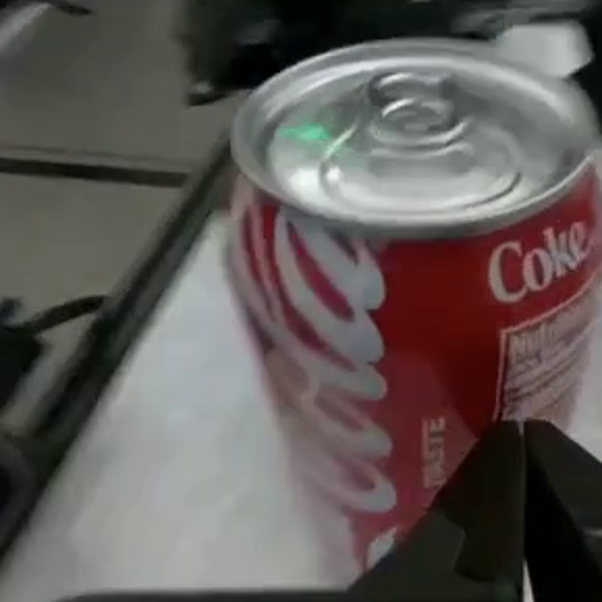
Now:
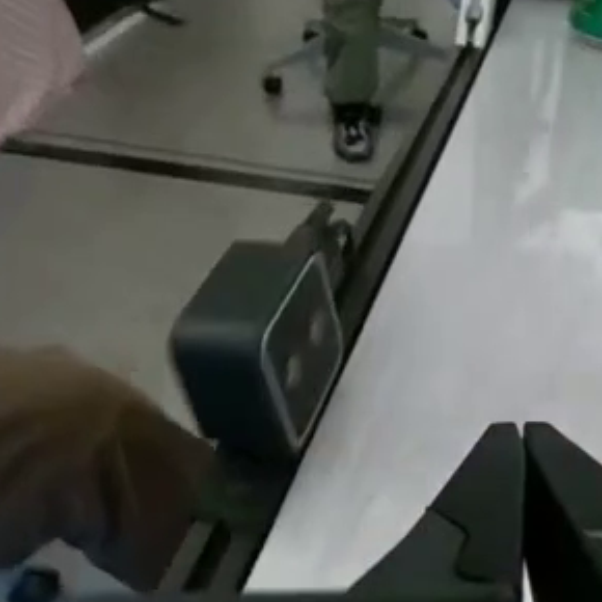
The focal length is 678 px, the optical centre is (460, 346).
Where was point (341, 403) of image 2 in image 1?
[31, 543]
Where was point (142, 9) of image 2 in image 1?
out of view
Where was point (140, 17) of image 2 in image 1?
[42, 7]
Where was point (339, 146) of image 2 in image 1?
hidden
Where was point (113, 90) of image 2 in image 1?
[15, 89]
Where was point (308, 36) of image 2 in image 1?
hidden
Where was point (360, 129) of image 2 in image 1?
hidden
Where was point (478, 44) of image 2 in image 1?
hidden
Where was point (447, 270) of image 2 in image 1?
[199, 352]
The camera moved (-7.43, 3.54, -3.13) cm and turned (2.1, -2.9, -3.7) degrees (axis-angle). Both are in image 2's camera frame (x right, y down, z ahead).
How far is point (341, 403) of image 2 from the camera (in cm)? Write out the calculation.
Match in image 1: (31, 543)
Lens distortion: small
Corrected for the turn = (31, 543) rotated by (-2.1, 2.9, 3.7) degrees = (61, 537)
Disparity in x = 61 − 341 = -280 px
Pixels from centre = 61 − 460 = -399 px
Depth = (focal length × move right − pixels from centre × move ahead) / disparity = (678 × (-7.43) − (-399) × (-3.13)) / (-280) = (-5037.54 − 1248.87) / (-280) = -6286.41 / (-280) = 22.5 cm
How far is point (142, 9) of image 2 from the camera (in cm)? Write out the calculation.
Match in image 1: out of view, so can't triangulate
Estimated depth ≈ 255.5 cm
